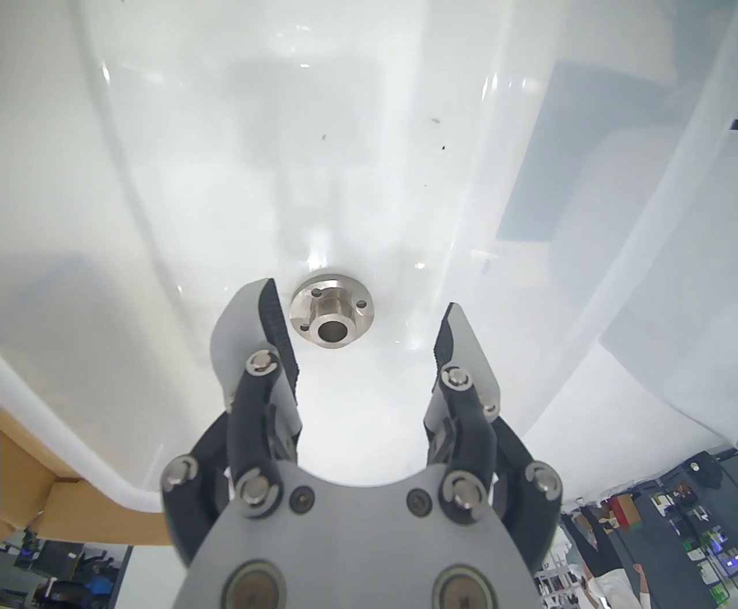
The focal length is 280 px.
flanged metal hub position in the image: column 332, row 312
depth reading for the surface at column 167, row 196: 0.137 meters.
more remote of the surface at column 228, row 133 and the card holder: Card holder not found.
